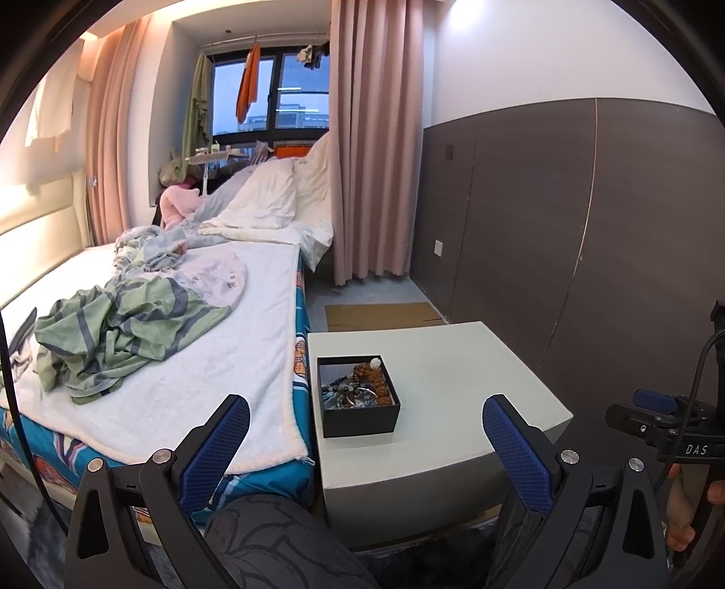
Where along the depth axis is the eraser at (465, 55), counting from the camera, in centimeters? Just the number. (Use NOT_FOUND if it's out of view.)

NOT_FOUND

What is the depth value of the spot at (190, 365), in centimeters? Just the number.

46.0

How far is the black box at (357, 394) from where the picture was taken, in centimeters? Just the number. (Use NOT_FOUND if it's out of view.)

42.4

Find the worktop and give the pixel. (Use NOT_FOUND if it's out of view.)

(458, 362)

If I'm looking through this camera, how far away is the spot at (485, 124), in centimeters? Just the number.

103.2

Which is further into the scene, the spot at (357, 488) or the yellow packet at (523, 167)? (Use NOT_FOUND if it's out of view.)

NOT_FOUND

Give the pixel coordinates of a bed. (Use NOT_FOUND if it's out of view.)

(194, 347)

